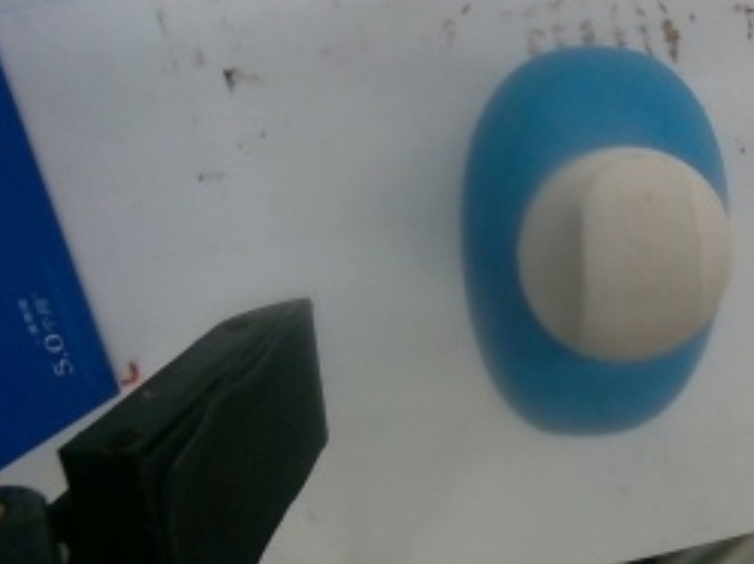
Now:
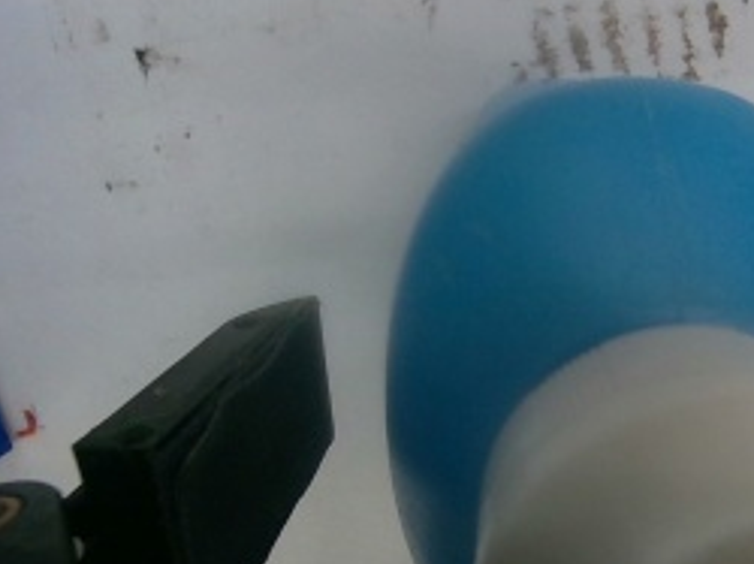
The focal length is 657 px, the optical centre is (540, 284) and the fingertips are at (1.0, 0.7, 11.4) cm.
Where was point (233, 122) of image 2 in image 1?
[298, 124]
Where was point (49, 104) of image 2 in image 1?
[157, 114]
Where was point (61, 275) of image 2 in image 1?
[162, 250]
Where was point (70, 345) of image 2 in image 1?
[167, 307]
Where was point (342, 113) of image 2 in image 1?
[381, 114]
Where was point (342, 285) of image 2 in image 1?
[381, 254]
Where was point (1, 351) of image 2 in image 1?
[112, 313]
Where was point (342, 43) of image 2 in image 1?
[382, 61]
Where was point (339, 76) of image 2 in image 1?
[379, 86]
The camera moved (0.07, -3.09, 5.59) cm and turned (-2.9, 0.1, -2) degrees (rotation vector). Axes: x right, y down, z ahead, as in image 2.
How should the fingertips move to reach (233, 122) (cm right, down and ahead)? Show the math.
In image 1: (298, 124)
Lens distortion: small
Without the rotation = (298, 124) rotated by (2.9, -0.1, 2) degrees = (300, 80)
Parallax in x = 300 - 233 = 67 px
Pixels from centre = 300 - 540 = -240 px
Depth = (focal length · move right - pixels from centre · move ahead) / parallax = (657 · 0.07 - (-240) · 5.59) / 67 = (45.99 - (-1341.6)) / 67 = 1387.59 / 67 = 20.7 cm
Right of the camera = (x - centre x) · depth / focal length = (233 - 540) · 20.7 / 657 = -9.7 cm
Down from the camera = (y - centre y) · depth / focal length = (122 - 284) · 20.7 / 657 = -5.1 cm
From the fingertips = (right, down, depth) - fingertips = (-9.7, -5.1, 20.7) - (1.0, 0.7, 11.4) = (-10.7, -5.8, 9.3) cm
If I closed now, would that point be between the fingertips? no
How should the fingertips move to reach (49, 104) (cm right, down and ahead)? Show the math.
In image 1: (157, 114)
Lens distortion: small
Without the rotation = (157, 114) rotated by (2.9, -0.1, 2) degrees = (157, 64)
Parallax in x = 157 - 49 = 108 px
Pixels from centre = 157 - 540 = -383 px
Depth = (focal length · move right - pixels from centre · move ahead) / parallax = (657 · 0.07 - (-383) · 5.59) / 108 = (45.99 - (-2140.97)) / 108 = 2186.96 / 108 = 20.2 cm
Right of the camera = (x - centre x) · depth / focal length = (49 - 540) · 20.2 / 657 = -15.1 cm
Down from the camera = (y - centre y) · depth / focal length = (104 - 284) · 20.2 / 657 = -5.5 cm
From the fingertips = (right, down, depth) - fingertips = (-15.1, -5.5, 20.2) - (1.0, 0.7, 11.4) = (-16.1, -6.2, 8.8) cm
If I closed now, would that point be between the fingertips? no
